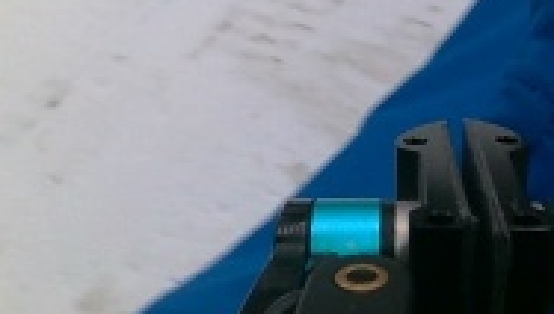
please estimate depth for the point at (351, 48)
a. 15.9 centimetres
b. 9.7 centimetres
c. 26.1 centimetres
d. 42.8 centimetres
c. 26.1 centimetres
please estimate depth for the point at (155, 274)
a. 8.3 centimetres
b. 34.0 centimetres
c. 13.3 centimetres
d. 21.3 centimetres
d. 21.3 centimetres
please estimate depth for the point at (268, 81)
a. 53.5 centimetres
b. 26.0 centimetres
b. 26.0 centimetres
